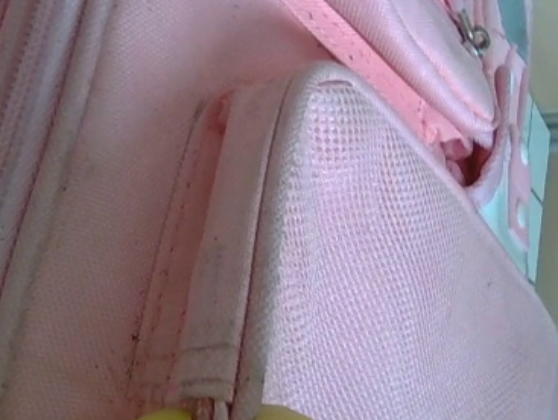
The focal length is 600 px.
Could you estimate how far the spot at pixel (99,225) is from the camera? Around 98 millimetres.
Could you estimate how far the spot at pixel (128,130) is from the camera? Around 103 millimetres.
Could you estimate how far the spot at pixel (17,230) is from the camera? Around 87 millimetres.
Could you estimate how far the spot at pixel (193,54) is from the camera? Around 116 millimetres.
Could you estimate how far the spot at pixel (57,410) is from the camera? Around 88 millimetres.
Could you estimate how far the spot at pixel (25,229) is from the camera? Around 88 millimetres.
